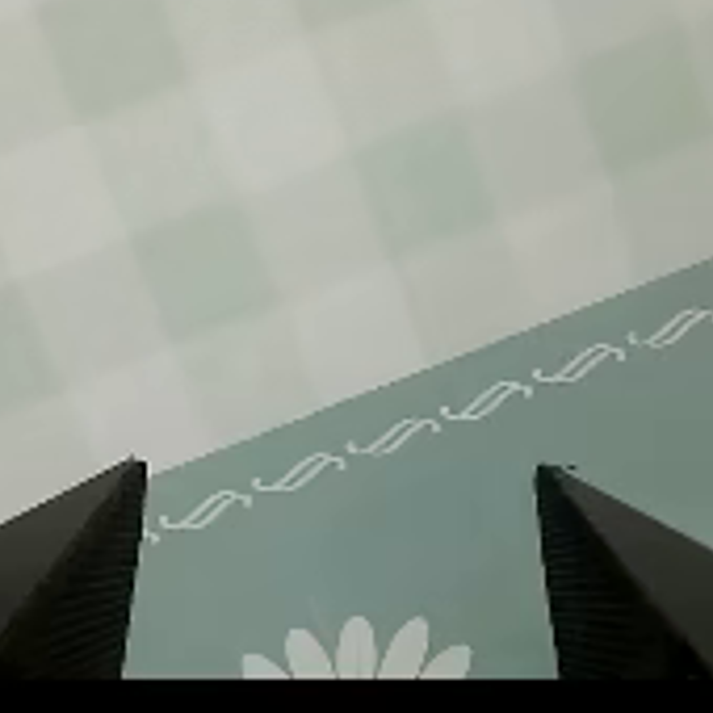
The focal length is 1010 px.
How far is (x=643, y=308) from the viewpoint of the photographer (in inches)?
13.50

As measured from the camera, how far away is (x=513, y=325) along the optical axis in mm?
340

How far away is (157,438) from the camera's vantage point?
33.6 cm

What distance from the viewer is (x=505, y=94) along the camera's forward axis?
12.75 inches

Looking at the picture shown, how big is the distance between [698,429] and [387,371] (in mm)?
112

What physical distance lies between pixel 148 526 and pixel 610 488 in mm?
160

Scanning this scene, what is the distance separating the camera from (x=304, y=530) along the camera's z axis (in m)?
0.347

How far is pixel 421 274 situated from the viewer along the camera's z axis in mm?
333

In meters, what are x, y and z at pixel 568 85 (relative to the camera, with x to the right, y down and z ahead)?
(0.069, -0.088, 0.325)

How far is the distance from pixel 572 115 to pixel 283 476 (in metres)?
0.153

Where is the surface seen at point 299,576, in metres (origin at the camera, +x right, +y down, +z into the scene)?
(-0.020, 0.076, 0.351)

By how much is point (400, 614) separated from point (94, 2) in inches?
8.95

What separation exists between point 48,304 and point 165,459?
0.064 meters

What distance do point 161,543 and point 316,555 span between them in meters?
0.053

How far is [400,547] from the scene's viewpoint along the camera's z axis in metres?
0.352

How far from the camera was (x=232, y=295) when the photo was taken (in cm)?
32.9

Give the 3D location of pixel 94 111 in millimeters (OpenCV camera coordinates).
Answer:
(-82, -77, 314)

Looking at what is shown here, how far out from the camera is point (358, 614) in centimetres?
35.5
